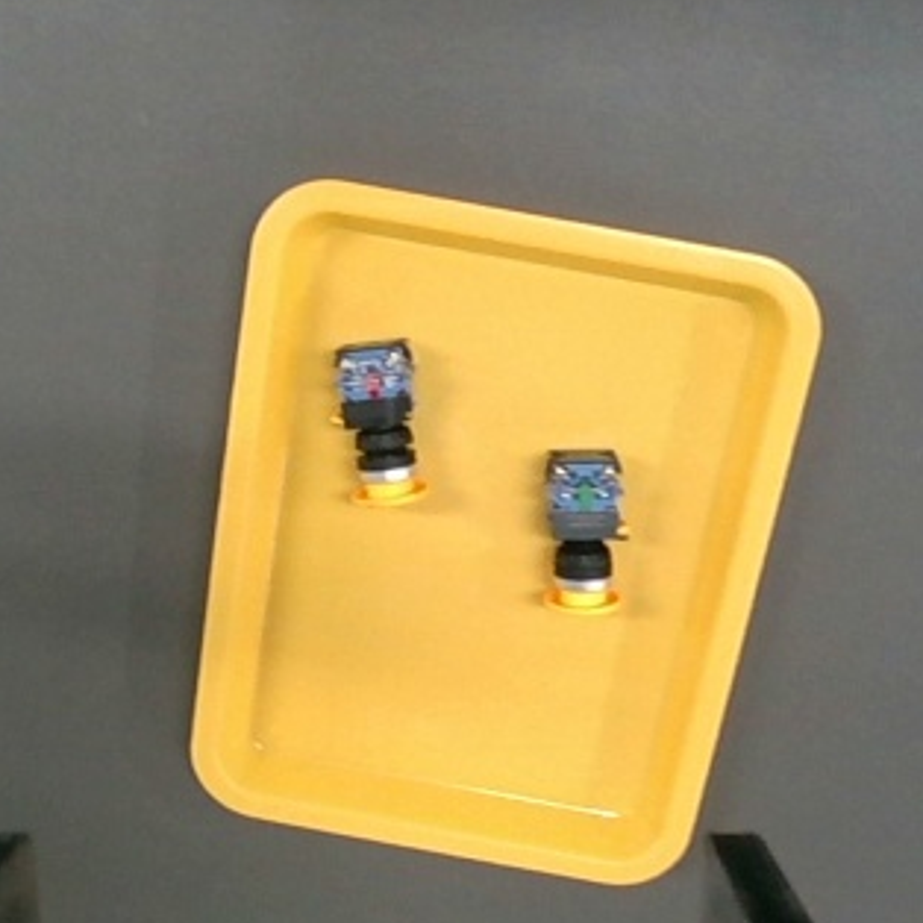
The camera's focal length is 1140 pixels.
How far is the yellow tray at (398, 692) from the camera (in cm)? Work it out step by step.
Real size ≈ 33.3 cm
Edge pixels: (434, 848), (549, 217)
Apparent size = √((549 − 434)² + (848 − 217)²) = 641 px
Depth = focal length × real size ÷ apparent size = 1140 × 33.3 ÷ 641 = 59.2 cm
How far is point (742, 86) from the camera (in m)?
0.521
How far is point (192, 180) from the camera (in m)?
0.552
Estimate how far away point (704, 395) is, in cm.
55.8
